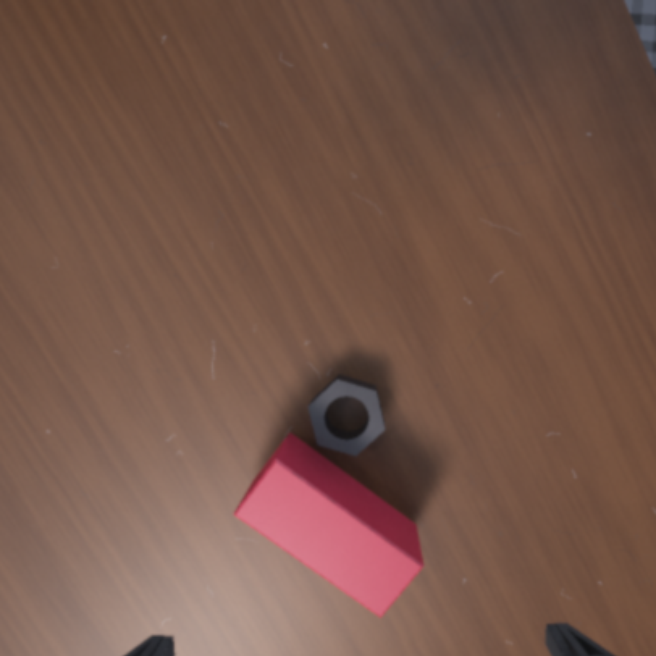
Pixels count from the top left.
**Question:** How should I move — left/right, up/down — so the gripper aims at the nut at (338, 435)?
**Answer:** 0.4in to the left, then 0.5in up

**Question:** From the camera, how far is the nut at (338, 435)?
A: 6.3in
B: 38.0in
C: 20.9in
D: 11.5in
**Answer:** D

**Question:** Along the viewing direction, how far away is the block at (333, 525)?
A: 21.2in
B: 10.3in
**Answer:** B

